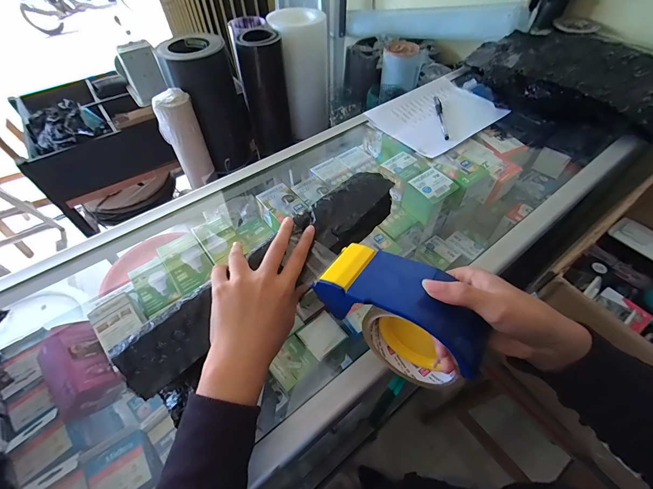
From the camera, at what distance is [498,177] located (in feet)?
1.719

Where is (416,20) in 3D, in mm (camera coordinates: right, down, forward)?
(359, -897, 1242)

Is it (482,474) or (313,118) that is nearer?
(482,474)

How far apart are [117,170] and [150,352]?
1369 mm

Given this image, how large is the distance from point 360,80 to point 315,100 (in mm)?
489

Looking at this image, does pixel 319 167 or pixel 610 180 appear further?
pixel 610 180

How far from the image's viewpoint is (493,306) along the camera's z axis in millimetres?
219

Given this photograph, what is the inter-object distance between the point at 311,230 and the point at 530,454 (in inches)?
40.75

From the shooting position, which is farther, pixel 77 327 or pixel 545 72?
pixel 545 72

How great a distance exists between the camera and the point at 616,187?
72.1cm

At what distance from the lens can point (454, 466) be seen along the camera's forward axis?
117.2 cm

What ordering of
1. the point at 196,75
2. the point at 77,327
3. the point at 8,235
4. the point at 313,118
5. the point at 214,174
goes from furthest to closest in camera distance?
the point at 8,235
the point at 313,118
the point at 214,174
the point at 196,75
the point at 77,327

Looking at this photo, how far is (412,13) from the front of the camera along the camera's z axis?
122.5 centimetres

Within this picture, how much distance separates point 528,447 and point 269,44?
152.8 cm

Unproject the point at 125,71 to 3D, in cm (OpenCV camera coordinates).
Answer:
(-88.8, -76.4, 137.0)

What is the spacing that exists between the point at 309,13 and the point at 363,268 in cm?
137.9

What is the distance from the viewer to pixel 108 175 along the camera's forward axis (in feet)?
4.349

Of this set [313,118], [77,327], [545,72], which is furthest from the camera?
[313,118]

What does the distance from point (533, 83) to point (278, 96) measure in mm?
949

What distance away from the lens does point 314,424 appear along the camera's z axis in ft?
1.026

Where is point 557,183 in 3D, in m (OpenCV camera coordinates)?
(0.509, -0.135, 0.686)

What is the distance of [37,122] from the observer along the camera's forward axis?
4.358 ft

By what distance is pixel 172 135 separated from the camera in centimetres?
108.7
